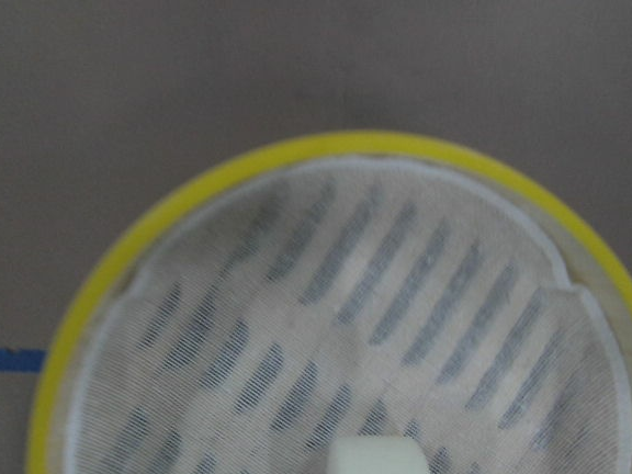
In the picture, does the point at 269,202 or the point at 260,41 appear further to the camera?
the point at 260,41

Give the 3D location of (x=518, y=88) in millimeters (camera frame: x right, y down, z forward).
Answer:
(92, -68, 231)

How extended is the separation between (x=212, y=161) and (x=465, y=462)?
164 millimetres

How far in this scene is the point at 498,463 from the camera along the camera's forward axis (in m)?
0.208

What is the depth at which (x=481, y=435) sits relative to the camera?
0.207 meters

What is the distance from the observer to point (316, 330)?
0.663ft

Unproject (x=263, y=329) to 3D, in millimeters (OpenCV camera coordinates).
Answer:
(-20, 36, 199)

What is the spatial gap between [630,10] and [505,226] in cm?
13.0

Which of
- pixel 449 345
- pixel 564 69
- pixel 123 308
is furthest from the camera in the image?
pixel 564 69

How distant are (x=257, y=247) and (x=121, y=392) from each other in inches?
2.88

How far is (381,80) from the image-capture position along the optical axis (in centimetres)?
22.6

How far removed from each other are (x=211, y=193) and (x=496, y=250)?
0.114m

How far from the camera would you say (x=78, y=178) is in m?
0.217

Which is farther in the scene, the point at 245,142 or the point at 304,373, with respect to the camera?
the point at 245,142

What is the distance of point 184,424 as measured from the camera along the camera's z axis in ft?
0.645

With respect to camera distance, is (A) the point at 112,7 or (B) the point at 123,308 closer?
(B) the point at 123,308

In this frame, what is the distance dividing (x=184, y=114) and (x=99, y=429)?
0.129m

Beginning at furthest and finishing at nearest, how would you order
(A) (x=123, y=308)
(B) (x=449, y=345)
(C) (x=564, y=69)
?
(C) (x=564, y=69) > (B) (x=449, y=345) > (A) (x=123, y=308)

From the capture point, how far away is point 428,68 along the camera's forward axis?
0.748 ft

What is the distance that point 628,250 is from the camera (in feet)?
0.772

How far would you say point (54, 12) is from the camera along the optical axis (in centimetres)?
21.5

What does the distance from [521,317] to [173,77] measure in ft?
0.581

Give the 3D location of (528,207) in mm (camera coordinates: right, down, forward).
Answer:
(76, -10, 183)
